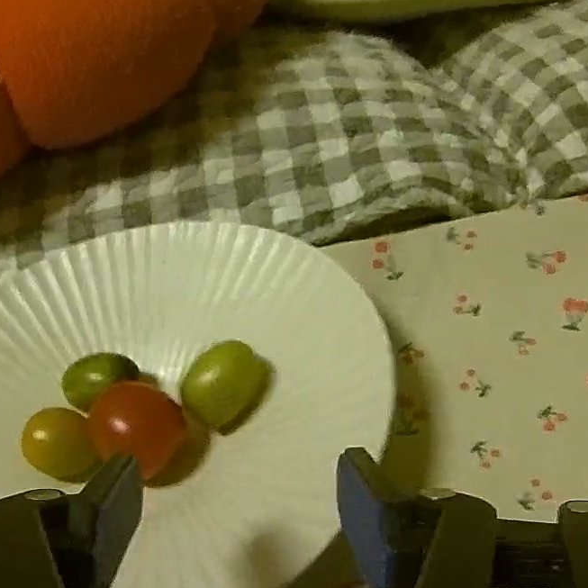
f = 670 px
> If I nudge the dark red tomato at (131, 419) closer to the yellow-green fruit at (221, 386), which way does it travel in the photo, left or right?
Right
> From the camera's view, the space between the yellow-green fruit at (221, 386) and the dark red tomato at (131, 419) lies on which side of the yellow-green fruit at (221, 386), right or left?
Left
